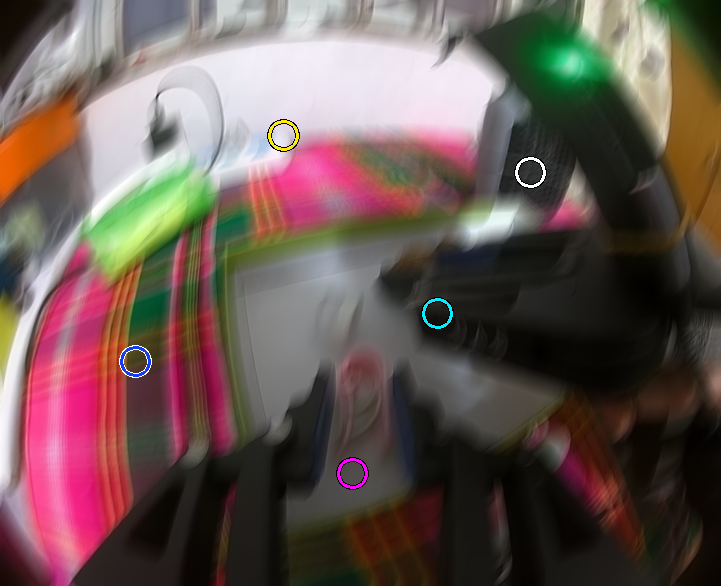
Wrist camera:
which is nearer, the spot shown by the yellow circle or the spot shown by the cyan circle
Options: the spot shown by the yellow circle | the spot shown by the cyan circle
the spot shown by the cyan circle

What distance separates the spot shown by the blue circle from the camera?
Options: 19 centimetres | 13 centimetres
13 centimetres

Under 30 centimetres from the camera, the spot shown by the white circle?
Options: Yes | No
Yes

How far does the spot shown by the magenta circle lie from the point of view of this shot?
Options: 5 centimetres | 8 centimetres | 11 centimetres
11 centimetres

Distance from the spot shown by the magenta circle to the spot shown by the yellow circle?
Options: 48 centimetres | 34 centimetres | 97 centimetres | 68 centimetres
48 centimetres

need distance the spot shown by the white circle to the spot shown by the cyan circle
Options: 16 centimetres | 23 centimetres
23 centimetres

